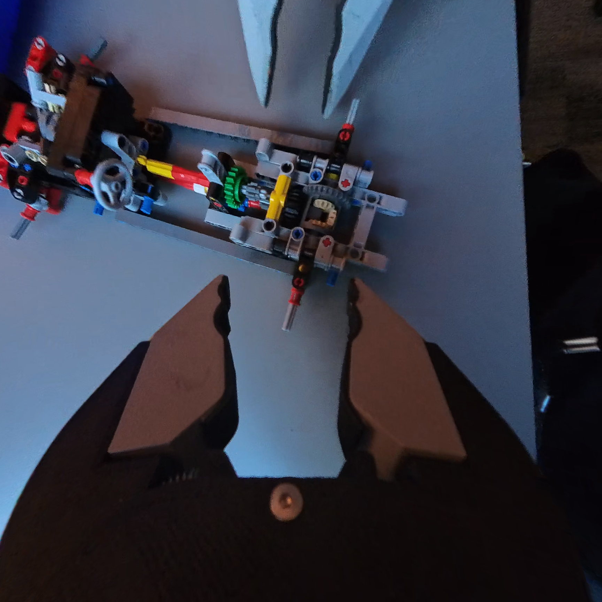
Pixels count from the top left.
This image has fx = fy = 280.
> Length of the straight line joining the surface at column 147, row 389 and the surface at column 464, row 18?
Best guess: 0.261 m.
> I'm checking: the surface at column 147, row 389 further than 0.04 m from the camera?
Yes.
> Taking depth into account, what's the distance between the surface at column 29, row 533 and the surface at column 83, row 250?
It's about 0.181 m.
